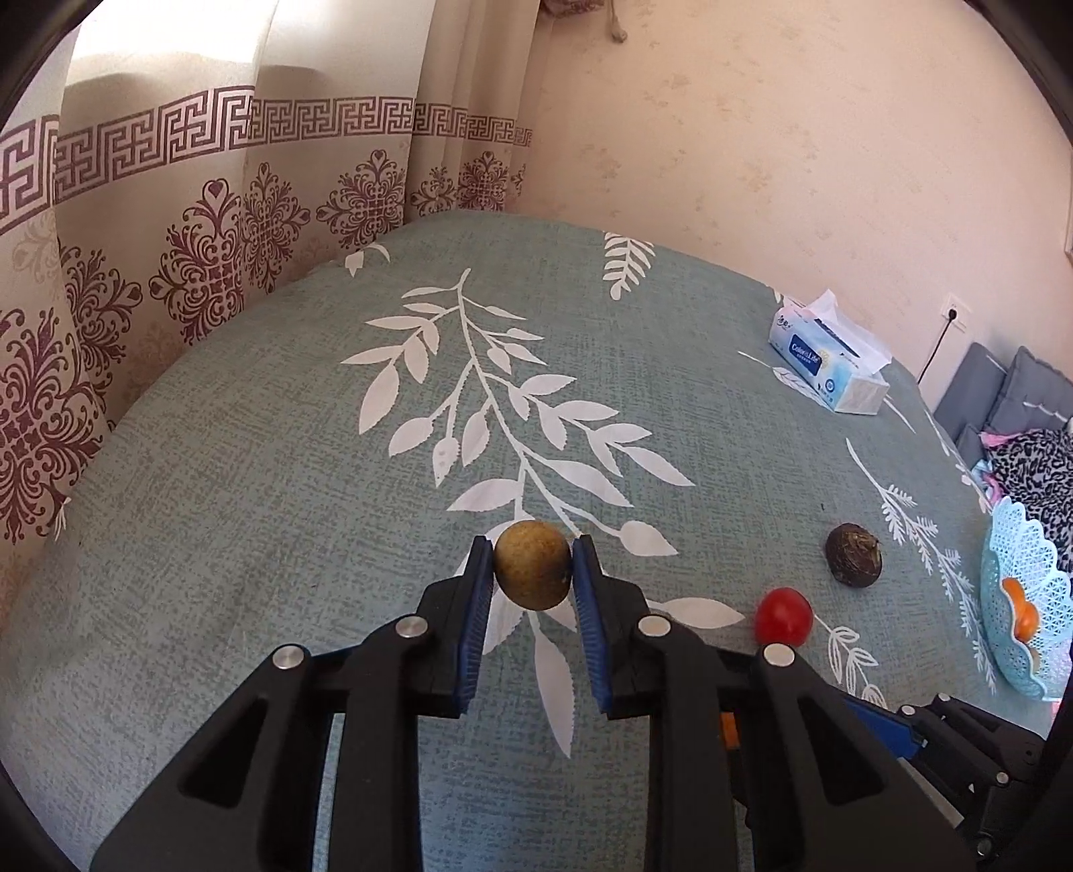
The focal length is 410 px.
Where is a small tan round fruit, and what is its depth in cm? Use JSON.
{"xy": [530, 549], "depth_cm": 11.6}
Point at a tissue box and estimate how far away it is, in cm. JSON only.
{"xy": [810, 346], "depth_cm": 32.8}
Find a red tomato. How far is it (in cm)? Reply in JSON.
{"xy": [784, 616], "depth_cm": 13.6}
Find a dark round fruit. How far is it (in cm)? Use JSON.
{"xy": [851, 549], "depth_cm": 17.1}
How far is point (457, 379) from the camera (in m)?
0.237
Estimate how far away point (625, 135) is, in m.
0.822
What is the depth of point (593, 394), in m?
0.254
